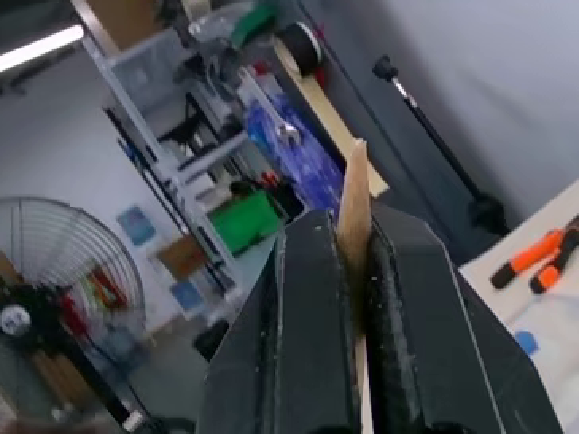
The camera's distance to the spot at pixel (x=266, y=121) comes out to 1347 millimetres.
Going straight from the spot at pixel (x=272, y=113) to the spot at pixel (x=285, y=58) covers 203 millimetres.
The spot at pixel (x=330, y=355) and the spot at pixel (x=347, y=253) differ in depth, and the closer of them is the spot at pixel (x=330, y=355).
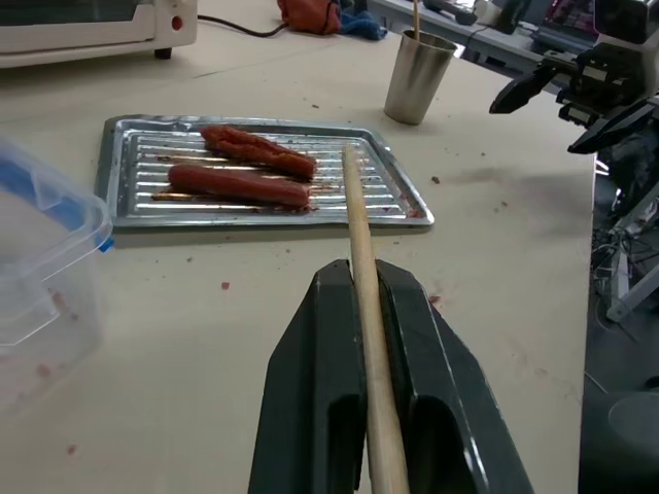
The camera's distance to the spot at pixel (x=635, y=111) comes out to 360 millimetres.
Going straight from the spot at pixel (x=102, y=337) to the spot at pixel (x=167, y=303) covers 34 millimetres.
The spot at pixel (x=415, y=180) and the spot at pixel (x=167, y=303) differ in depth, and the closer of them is the spot at pixel (x=167, y=303).
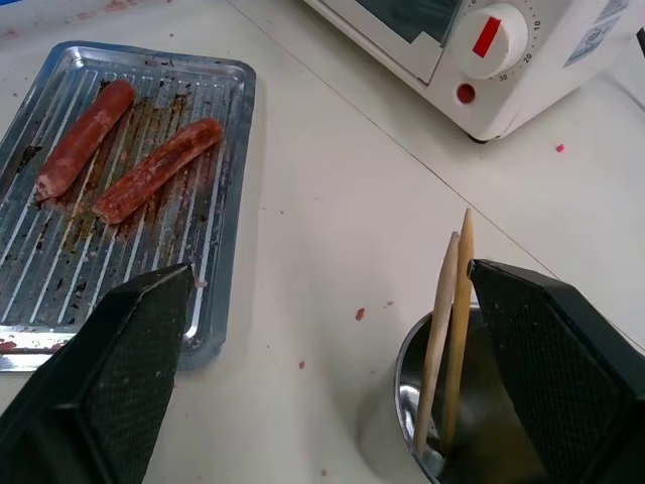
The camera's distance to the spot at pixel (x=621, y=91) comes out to 378 millimetres.
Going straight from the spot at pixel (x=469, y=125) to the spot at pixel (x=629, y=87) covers 224 millimetres.
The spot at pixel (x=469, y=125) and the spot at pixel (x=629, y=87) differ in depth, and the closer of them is the spot at pixel (x=469, y=125).
